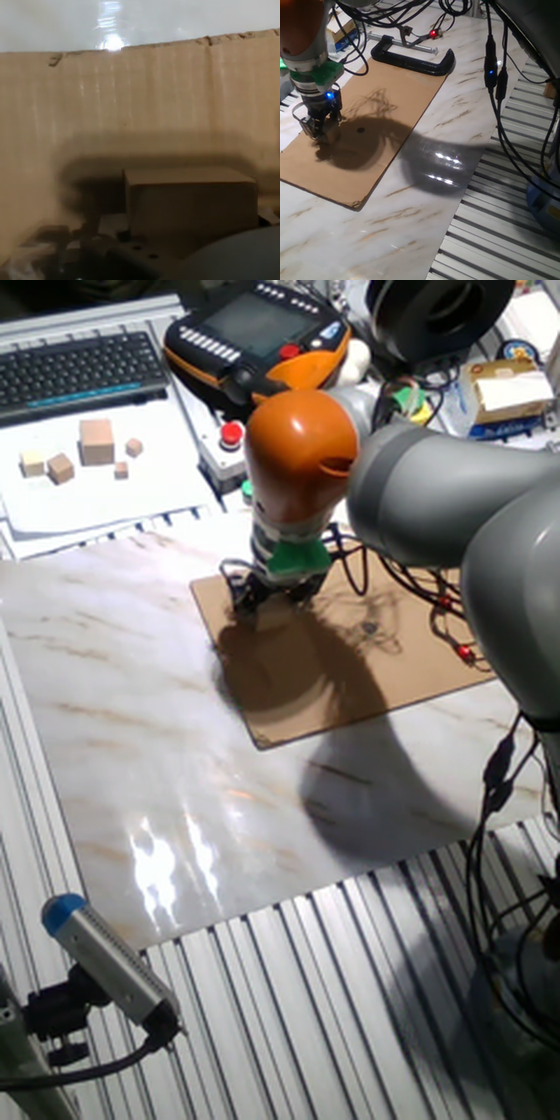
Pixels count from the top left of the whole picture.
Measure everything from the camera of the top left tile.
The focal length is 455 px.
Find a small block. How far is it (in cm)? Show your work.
Pixel: (189, 205)
Endpoints: (127, 206), (256, 202)
Apparent span = sqrt((256 - 127)^2 + (206 - 202)^2) = 129 px
Real span: about 4.5 cm
Distance = focal length * real span / apparent span = 455 * 4.5 / 129 = 15.9 cm
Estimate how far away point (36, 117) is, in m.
0.226
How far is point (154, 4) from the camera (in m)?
0.233
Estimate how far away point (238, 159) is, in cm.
23.0
